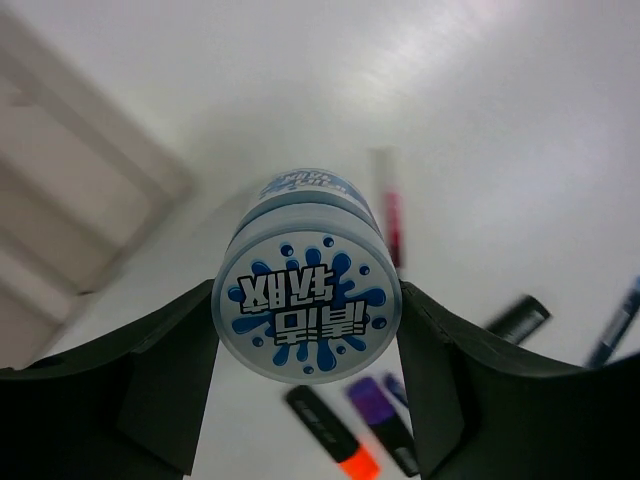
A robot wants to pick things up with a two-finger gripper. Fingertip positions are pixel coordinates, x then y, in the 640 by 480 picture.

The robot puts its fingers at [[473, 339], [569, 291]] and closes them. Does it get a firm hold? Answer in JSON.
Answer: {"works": true}

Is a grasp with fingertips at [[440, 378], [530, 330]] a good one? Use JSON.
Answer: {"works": false, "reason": "finger_hits_object"}

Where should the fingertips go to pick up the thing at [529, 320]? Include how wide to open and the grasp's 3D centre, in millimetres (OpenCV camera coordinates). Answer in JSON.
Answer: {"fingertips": [[503, 297], [539, 336]], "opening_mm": 46, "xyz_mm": [147, 57, 288]}

